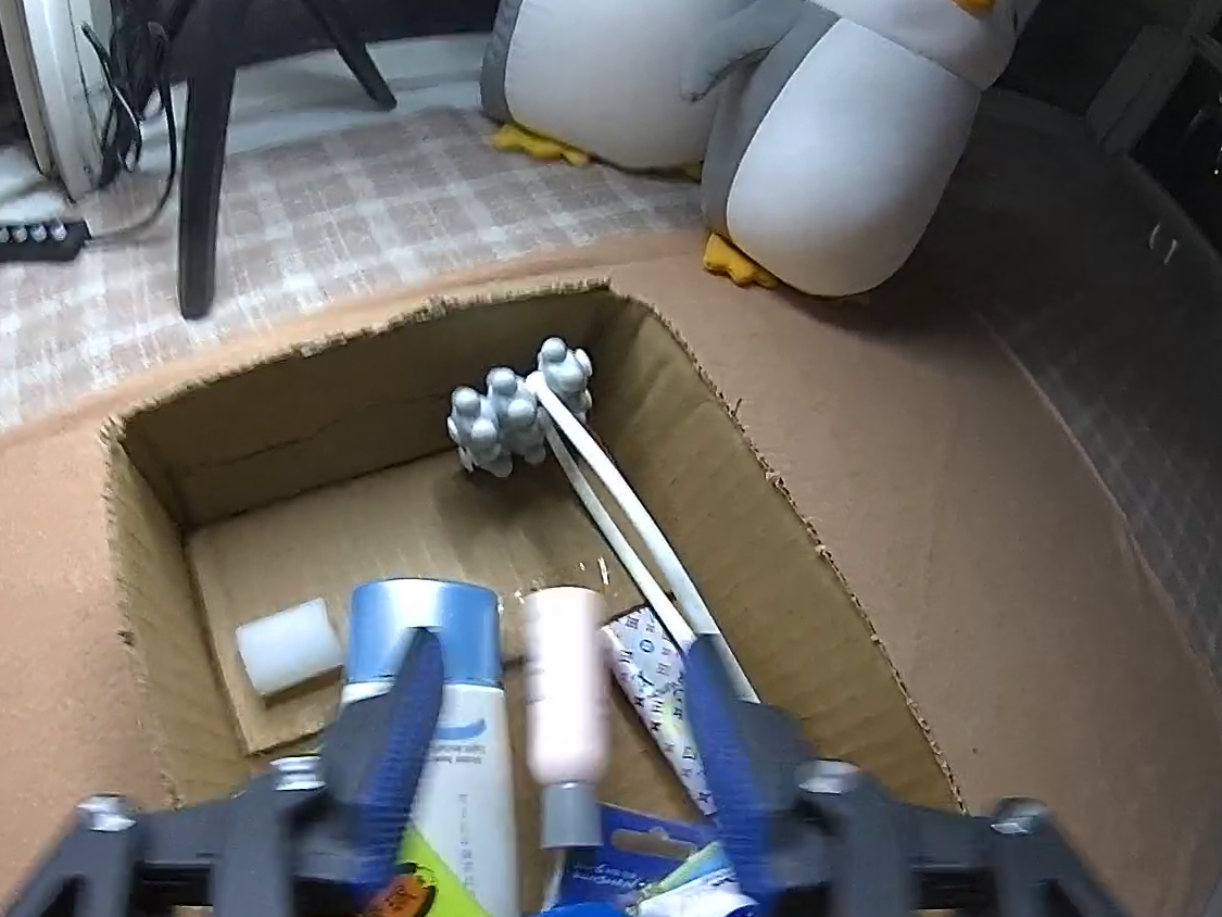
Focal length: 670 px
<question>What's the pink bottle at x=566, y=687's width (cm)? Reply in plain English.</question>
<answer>Side to side, the width of the pink bottle at x=566, y=687 is about 2.3 cm.</answer>
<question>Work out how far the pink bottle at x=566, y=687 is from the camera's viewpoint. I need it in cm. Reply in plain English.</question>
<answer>Looking through the camera, the pink bottle at x=566, y=687 is about 18.2 cm away.</answer>
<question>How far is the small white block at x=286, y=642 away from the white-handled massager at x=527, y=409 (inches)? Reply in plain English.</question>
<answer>The small white block at x=286, y=642 and the white-handled massager at x=527, y=409 sit about 3.9 in from each other.</answer>
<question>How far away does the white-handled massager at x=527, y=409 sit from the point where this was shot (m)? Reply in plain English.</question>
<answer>The distance between the lens and the white-handled massager at x=527, y=409 is 0.198 m.</answer>
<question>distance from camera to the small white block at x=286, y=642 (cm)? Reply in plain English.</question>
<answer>The camera is separated from the small white block at x=286, y=642 by 17.7 cm.</answer>
